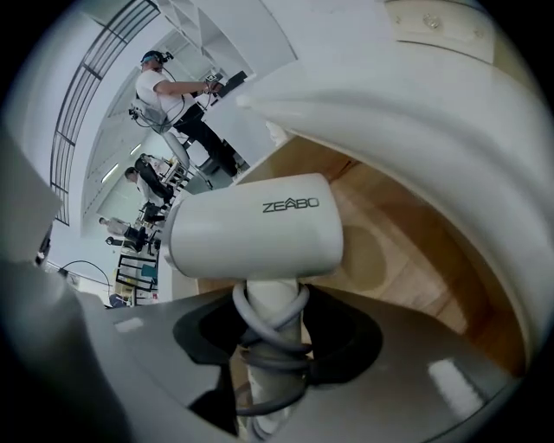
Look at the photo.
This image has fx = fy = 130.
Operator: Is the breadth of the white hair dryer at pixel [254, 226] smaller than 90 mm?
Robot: yes
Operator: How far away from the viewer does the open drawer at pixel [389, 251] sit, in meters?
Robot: about 0.107 m
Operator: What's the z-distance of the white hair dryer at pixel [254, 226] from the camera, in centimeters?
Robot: about 7.2 cm
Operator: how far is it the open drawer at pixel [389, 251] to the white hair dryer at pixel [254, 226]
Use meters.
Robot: about 0.136 m
